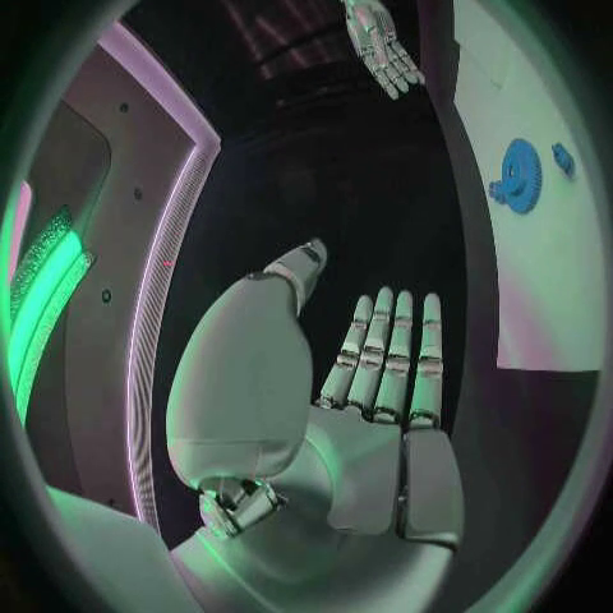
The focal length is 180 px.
Distance from the spot at pixel (203,139) to the spot at pixel (176,160) in cm? Round it.
Answer:
It's about 34 cm.
How far into the scene is the spot at pixel (203,139), counting from the camera in cm? Round it.
Answer:
About 117 cm.
At what distance from the camera does the spot at pixel (176,160) appear in cm? Round it.
Answer:
It's roughly 101 cm from the lens.
Compute the depth of the spot at pixel (213,137) in camera coordinates. (in cm) Round it.
Answer:
About 117 cm.
